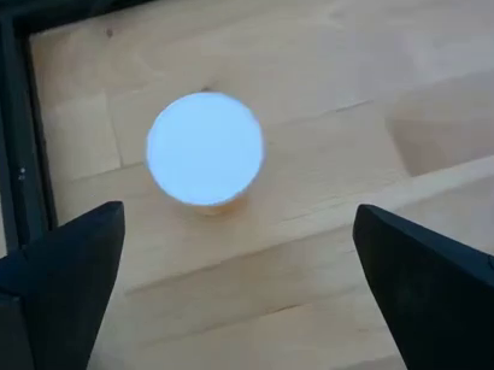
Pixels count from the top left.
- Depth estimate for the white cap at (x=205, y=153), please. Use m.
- 0.149m
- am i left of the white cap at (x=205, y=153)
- no
